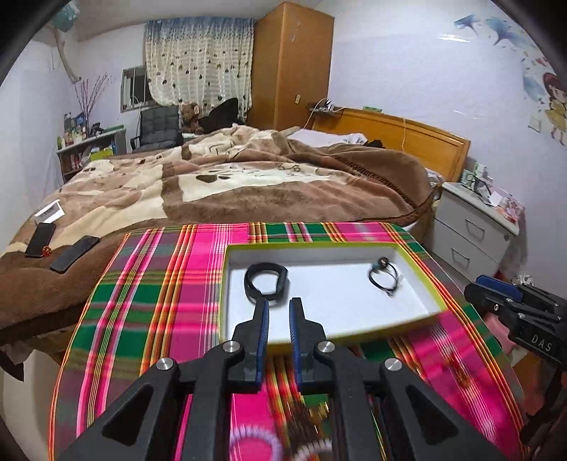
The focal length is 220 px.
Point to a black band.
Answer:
(264, 278)

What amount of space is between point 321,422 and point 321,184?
77.9 centimetres

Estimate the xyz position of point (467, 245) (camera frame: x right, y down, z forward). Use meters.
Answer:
(0.778, -0.009, 0.661)

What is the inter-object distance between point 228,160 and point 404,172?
2.695 ft

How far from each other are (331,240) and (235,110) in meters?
2.44

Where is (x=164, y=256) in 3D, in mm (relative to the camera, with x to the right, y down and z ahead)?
(-185, 14, 311)

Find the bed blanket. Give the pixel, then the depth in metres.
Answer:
(248,184), 0.718 metres

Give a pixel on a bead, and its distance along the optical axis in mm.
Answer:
[385, 280], 305 mm

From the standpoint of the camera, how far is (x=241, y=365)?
7.1cm

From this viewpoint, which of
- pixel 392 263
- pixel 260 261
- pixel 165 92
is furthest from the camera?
pixel 165 92

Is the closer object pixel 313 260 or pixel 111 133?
pixel 313 260

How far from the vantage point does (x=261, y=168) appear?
0.92 m

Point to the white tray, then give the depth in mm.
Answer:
[408,312], 254 mm

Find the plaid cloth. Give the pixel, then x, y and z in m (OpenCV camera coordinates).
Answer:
(160, 284), at (-0.166, 0.050, 0.264)

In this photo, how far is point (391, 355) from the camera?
20.3cm

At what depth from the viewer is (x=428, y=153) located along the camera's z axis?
1.01 m

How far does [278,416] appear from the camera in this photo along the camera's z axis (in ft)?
0.49

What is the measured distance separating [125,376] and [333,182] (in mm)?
879

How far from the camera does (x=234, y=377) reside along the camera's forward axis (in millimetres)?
64

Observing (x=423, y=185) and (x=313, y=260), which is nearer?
(x=313, y=260)

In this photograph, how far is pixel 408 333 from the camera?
0.744 feet

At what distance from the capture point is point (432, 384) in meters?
0.16
